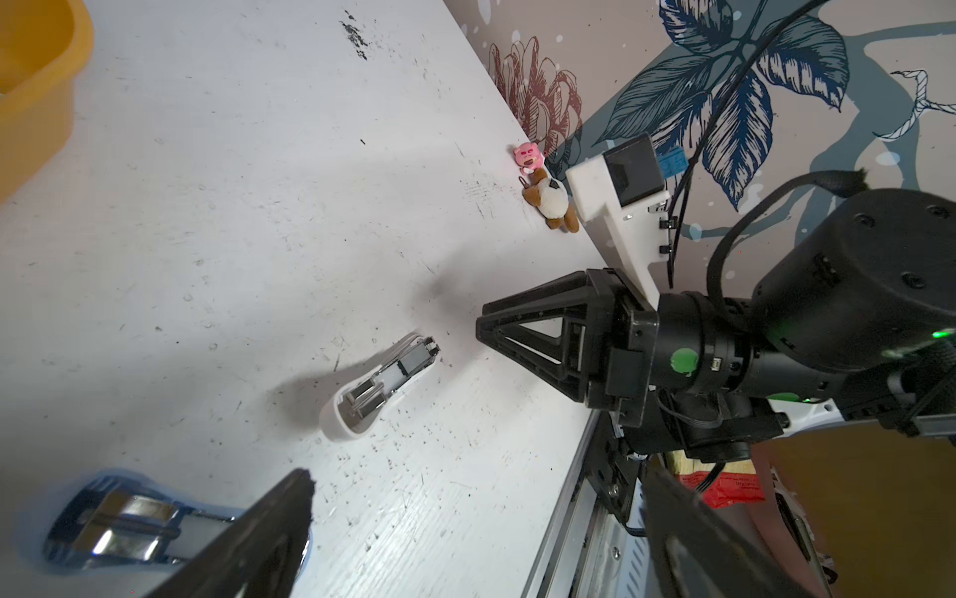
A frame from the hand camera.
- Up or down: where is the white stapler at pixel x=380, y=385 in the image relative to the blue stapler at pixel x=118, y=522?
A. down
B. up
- B
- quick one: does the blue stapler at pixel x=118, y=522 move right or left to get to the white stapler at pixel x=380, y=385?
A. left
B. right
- B
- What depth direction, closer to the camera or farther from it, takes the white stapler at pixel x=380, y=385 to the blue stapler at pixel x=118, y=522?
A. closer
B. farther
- A
